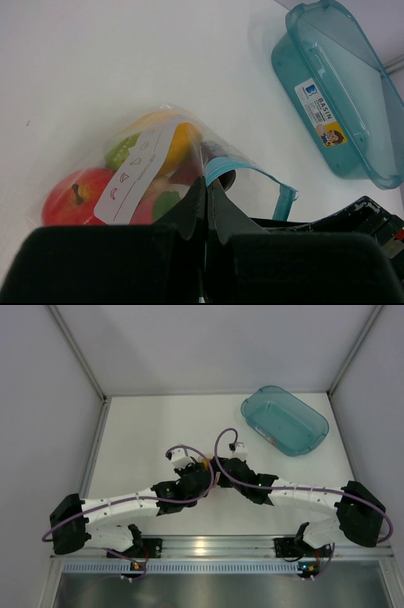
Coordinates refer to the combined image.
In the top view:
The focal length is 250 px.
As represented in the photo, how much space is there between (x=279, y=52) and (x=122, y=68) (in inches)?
11.15

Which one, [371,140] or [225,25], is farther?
[371,140]

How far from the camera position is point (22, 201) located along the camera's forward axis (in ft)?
0.773

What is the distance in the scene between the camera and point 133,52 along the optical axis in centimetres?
33.8

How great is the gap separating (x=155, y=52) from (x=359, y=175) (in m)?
0.397

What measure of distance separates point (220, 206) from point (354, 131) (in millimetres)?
576

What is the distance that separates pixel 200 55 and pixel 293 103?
0.650 feet

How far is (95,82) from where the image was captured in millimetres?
301

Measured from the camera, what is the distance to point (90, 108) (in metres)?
0.290

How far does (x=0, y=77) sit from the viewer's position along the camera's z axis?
0.835ft

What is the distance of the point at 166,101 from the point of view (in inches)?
13.48

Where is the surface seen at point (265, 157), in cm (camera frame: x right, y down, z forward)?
(9.8, 0.9, 40.3)

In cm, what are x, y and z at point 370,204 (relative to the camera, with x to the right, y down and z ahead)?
(7.2, 2.3, 10.6)

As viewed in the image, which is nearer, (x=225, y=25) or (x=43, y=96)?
(x=43, y=96)

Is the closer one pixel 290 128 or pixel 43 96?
pixel 43 96

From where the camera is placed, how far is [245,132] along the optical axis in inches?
15.59

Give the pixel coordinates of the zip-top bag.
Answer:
[135,180]

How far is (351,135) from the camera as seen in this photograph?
1.297 feet
